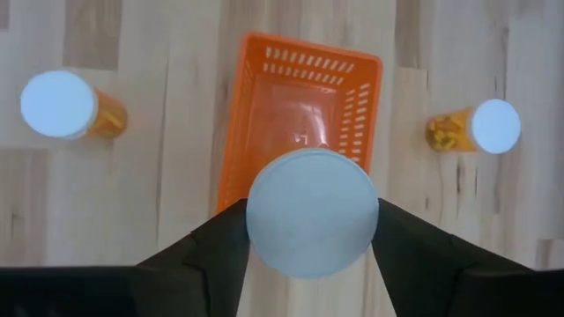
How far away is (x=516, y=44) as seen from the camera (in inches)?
12.12

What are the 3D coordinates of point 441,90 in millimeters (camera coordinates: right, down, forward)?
(165, -73, 297)

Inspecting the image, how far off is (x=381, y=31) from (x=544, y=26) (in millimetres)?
189

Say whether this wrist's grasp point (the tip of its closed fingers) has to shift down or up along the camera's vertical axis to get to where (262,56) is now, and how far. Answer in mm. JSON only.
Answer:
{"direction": "up", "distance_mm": 103}

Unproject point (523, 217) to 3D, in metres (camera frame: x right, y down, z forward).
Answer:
(0.263, 0.062, 0.309)

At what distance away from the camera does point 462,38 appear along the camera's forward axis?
30.0 centimetres

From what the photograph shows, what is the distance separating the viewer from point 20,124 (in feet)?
0.808

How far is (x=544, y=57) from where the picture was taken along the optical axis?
31.2cm

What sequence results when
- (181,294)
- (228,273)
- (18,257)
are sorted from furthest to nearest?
(18,257), (228,273), (181,294)

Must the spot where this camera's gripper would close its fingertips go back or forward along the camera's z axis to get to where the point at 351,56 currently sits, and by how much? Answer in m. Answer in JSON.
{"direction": "forward", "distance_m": 0.113}

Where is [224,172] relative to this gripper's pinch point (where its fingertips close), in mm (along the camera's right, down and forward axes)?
(-54, -10, 103)

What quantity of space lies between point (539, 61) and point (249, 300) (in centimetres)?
39.9

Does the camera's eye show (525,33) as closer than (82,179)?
No

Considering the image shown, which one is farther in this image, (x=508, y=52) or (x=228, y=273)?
(x=508, y=52)

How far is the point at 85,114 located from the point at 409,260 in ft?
0.694

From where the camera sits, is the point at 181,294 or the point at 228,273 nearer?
the point at 181,294

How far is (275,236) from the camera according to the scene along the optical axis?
9.3 centimetres

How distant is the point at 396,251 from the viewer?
0.270ft

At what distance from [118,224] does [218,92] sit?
0.150 meters

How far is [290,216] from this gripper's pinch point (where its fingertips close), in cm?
1.8

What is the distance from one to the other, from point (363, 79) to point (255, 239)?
18.5 centimetres

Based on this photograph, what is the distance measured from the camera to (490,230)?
0.304m

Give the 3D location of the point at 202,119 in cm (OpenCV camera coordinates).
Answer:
(-7.5, -3.8, 26.6)

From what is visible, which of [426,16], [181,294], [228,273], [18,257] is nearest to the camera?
[181,294]

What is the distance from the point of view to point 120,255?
0.257 meters

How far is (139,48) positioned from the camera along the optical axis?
0.850 ft
